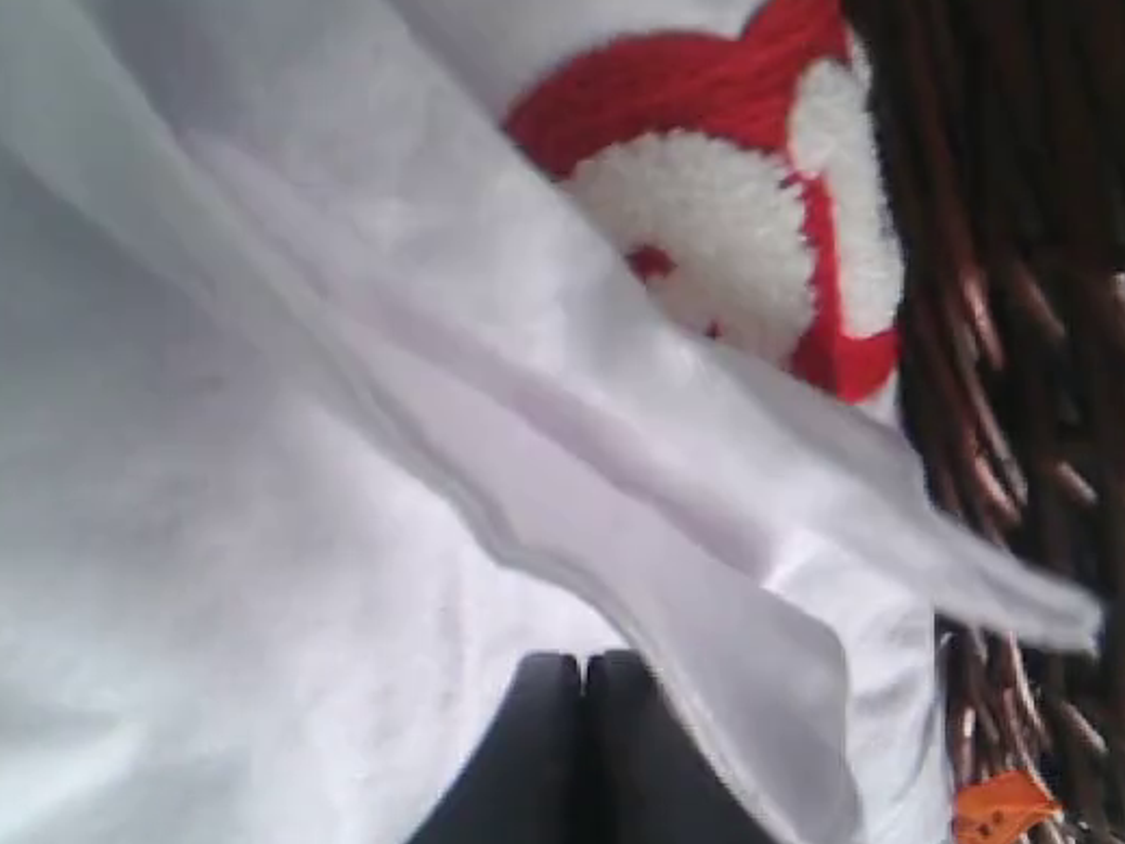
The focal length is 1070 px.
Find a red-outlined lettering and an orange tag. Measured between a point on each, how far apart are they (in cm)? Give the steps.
Red-outlined lettering: pixel (729, 196), depth ≈ 15.7 cm
Orange tag: pixel (1000, 816), depth ≈ 24.1 cm
Gap in the image plane ≈ 14.1 cm
Depth gap = 24.1 − 15.7 = 8.4 cm
Total distance = √(gap in the image plane² + depth gap²) = √(14.1² + 8.4²) = 16.4 cm
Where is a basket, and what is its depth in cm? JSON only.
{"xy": [1119, 389], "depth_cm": 18.2}
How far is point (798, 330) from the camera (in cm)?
17.0
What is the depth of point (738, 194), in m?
0.16
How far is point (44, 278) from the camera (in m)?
0.11
